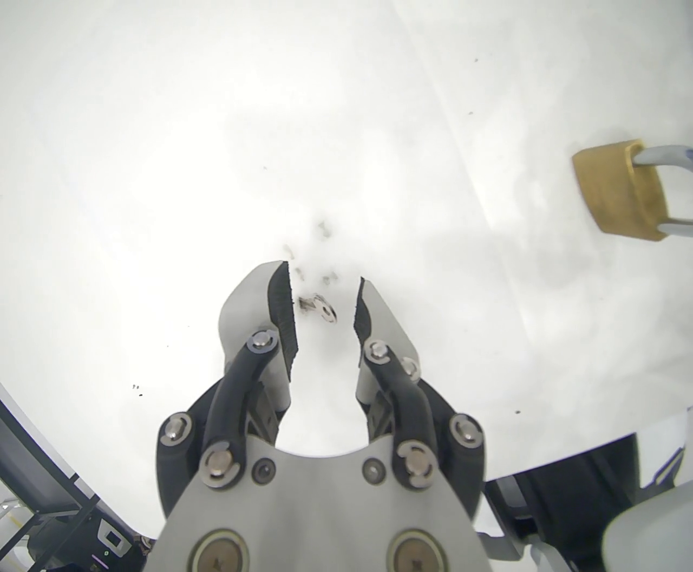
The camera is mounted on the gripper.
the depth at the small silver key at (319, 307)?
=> Somewhere near 17.0 centimetres.
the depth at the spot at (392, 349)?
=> Somewhere near 8.9 centimetres.
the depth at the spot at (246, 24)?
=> Somewhere near 12.4 centimetres.
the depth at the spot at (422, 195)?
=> Somewhere near 14.2 centimetres.
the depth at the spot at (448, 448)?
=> Somewhere near 7.0 centimetres.
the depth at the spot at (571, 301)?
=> Somewhere near 15.1 centimetres.
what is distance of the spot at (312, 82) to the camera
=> The spot at (312, 82) sits about 13.0 centimetres away.
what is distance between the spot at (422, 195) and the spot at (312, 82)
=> About 8.2 centimetres.
